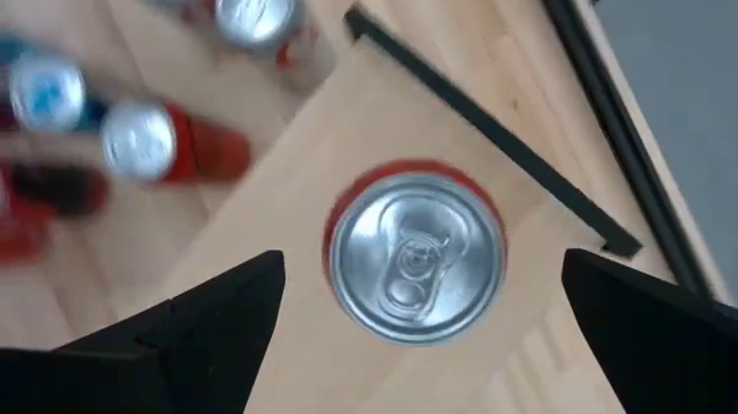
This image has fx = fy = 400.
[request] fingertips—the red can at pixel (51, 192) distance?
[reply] approx 37.9 centimeters
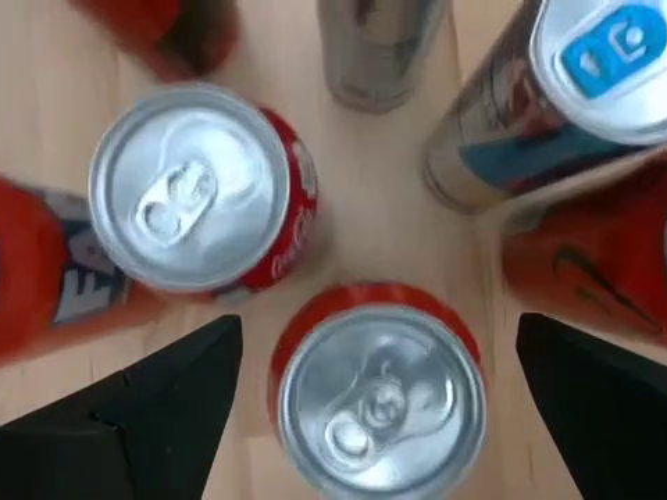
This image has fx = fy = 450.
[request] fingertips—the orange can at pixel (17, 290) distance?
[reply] approx 10.4 centimeters
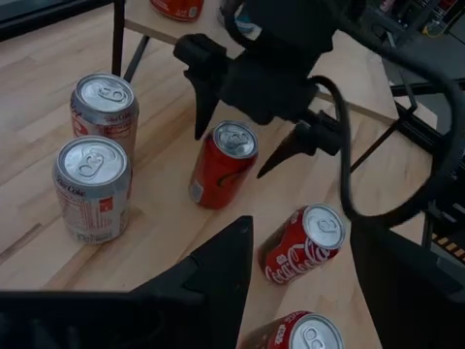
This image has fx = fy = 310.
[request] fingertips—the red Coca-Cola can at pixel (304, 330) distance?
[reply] approx 19.9 centimeters
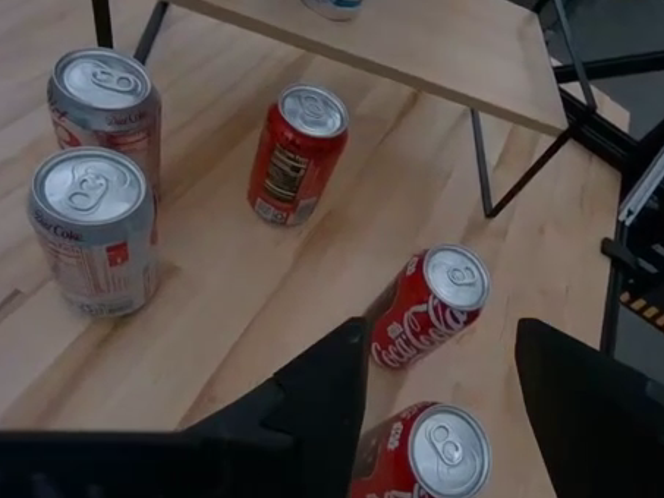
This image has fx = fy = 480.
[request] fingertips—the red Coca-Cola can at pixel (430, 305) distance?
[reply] approx 22.1 centimeters
